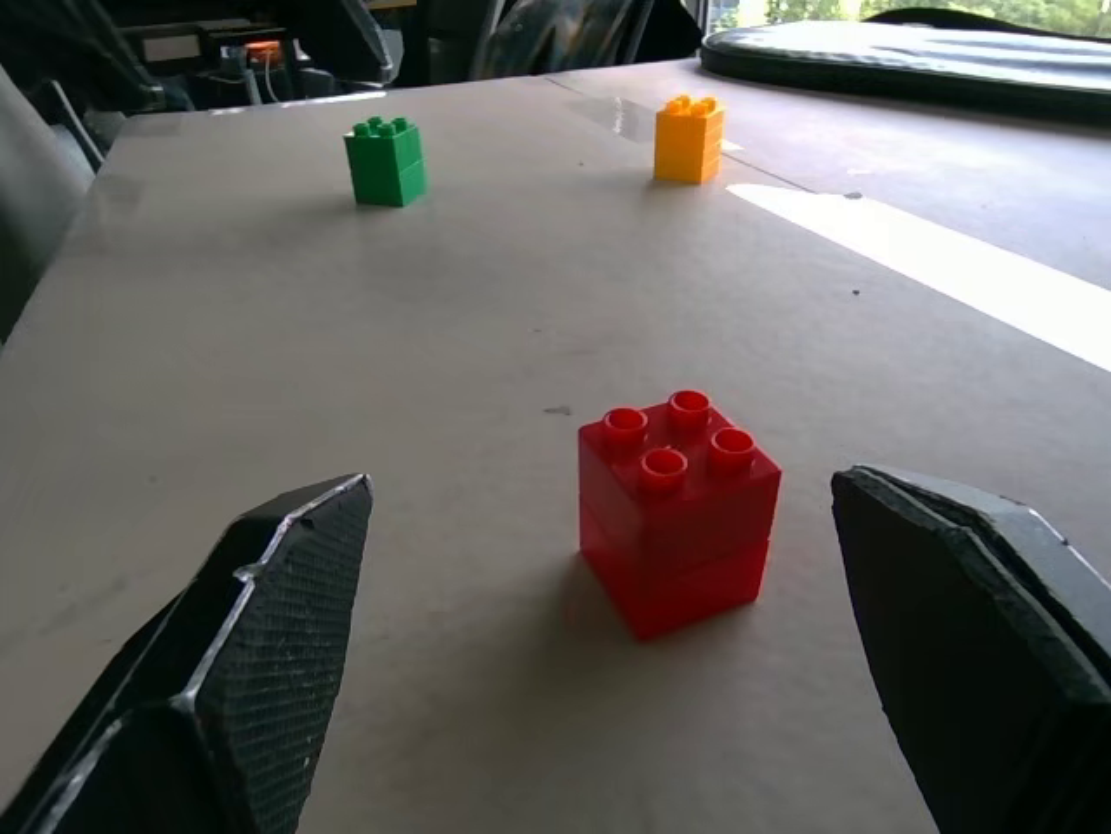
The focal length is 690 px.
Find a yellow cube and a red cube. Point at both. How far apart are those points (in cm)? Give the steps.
Yellow cube: at (690, 141), depth ≈ 37.5 cm
Red cube: at (677, 511), depth ≈ 12.6 cm
Offset in the image plane ≈ 17.8 cm
Depth offset = 37.5 - 12.6 = 24.9 cm
Straight-line distance = sqrt(offset in the image plane^2 + depth offset^2) = sqrt(17.8^2 + 24.9^2) = 30.6 cm
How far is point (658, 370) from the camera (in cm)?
22.6
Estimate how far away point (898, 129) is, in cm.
46.7
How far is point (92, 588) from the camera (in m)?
0.16
